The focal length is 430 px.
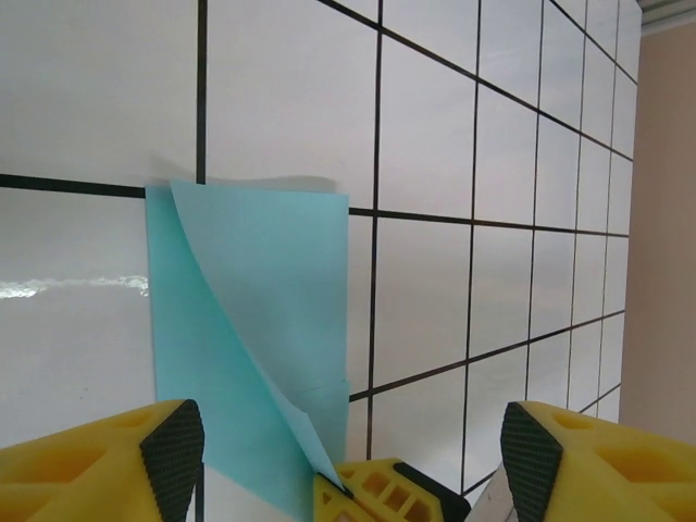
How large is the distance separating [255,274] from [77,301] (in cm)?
6.8

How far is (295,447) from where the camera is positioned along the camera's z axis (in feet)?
0.679

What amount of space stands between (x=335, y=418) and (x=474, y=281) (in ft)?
0.484

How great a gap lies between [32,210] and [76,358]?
0.164ft

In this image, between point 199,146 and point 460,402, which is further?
point 460,402

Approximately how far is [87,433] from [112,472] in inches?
0.63

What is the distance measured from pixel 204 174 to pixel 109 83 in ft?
0.143

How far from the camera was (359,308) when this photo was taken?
0.232 meters

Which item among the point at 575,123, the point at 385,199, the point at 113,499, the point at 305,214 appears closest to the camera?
the point at 113,499

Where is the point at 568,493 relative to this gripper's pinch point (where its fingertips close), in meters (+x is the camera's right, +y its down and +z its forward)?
(0.034, 0.002, -0.026)

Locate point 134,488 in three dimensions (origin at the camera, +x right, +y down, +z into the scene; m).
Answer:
(-0.033, 0.035, 0.067)

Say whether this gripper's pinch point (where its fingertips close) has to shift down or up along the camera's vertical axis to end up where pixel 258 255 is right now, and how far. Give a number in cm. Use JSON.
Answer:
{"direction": "up", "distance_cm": 3.8}

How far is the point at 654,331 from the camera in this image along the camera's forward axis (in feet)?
2.032

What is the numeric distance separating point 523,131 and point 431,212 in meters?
0.143

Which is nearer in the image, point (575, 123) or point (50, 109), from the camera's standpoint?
point (50, 109)

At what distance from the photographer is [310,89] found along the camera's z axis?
202 millimetres

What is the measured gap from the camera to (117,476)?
2.47 inches

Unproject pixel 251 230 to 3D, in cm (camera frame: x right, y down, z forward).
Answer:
(-4.1, -1.4, 18.5)

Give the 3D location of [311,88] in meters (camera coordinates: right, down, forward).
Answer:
(-0.016, -0.083, 0.203)

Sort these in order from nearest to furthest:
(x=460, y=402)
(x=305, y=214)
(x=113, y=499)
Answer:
(x=113, y=499) → (x=305, y=214) → (x=460, y=402)

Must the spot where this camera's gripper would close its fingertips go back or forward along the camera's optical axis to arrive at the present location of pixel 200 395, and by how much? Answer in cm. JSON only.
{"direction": "forward", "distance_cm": 8.0}

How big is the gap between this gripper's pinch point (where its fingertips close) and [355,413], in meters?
0.149

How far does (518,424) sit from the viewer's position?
0.282 ft

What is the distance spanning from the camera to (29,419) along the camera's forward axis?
0.442ft

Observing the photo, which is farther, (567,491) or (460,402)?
(460,402)

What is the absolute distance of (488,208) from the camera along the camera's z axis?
318 mm

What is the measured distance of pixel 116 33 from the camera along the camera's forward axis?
0.146 m
